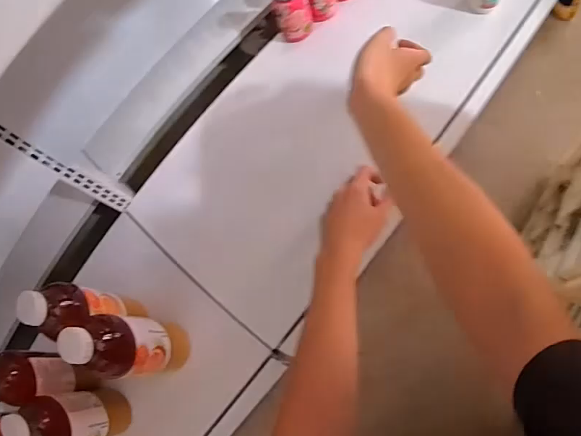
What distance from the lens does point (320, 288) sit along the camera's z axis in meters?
0.48

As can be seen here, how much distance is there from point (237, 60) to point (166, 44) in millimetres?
362

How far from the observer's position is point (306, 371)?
1.306 feet

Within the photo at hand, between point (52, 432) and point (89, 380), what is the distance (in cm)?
13.9

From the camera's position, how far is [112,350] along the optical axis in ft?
1.57

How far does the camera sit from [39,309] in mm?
448

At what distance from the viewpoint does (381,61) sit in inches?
16.98

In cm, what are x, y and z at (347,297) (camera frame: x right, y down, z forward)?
(6.0, 8.6, 47.0)

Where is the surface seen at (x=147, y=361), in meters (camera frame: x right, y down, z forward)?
(-0.183, 0.180, 0.519)

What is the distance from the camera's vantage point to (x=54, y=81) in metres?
0.44

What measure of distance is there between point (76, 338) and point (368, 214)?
0.37 m

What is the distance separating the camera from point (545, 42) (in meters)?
0.78

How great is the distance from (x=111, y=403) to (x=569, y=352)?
24.83 inches

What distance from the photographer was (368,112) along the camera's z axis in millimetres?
406

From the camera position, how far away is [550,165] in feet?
2.29

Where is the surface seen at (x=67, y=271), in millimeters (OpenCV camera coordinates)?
(-393, 98, 708)
